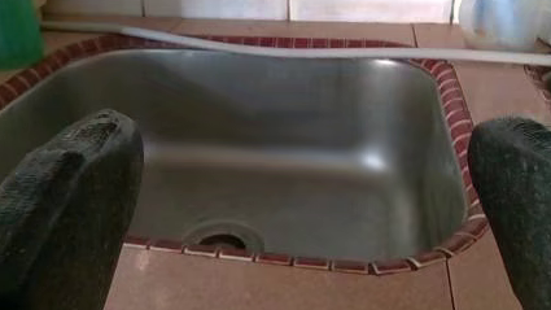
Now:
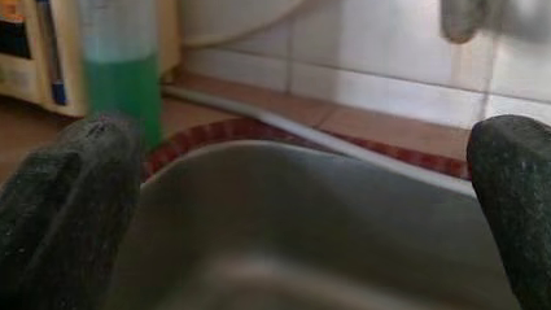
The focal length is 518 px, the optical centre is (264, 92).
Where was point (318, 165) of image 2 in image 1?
[172, 59]
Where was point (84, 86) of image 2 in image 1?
out of view
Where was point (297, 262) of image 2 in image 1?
[170, 141]
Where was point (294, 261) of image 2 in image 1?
[167, 140]
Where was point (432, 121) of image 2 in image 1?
[255, 18]
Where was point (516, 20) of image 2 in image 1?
out of view
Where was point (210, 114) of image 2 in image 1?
[80, 36]
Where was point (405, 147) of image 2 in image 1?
[234, 36]
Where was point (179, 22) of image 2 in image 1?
out of view
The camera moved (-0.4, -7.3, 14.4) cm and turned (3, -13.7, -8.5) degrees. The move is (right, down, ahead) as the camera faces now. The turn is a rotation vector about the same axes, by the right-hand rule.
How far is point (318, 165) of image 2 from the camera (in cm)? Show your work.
In image 1: (172, 59)
Lens distortion: small
Without the rotation = (172, 59) rotated by (-3, 13.7, 8.5) degrees = (300, 83)
Disparity in y = 83 - 165 = -82 px
Pixels from centre = 83 - 92 = -9 px
Depth = (focal length · move down - pixels from centre · move ahead) / disparity = (518 · (-7.3) - (-9) · 14.4) / (-82) = (-3781.4 - (-129.6)) / (-82) = -3651.8 / (-82) = 44.5 cm
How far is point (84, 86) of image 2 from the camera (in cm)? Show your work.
In image 1: out of view, so can't triangulate
Estimated depth ≈ 41.5 cm
